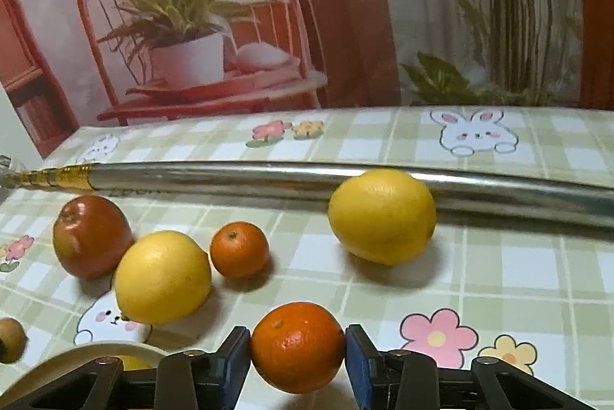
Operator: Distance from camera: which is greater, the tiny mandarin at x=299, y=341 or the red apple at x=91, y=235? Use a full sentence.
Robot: Of the tiny mandarin at x=299, y=341 and the red apple at x=91, y=235, the more distant from the viewpoint is the red apple.
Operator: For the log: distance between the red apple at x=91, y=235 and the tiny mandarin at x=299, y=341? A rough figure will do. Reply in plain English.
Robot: Straight-line distance, the red apple at x=91, y=235 to the tiny mandarin at x=299, y=341: 208 millimetres.
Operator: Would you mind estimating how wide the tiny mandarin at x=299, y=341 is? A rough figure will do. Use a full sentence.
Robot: The real-world width of the tiny mandarin at x=299, y=341 is close to 32 millimetres.
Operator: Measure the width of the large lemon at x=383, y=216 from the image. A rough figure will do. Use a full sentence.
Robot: A gripper closing on the large lemon at x=383, y=216 needs an opening of about 60 millimetres.
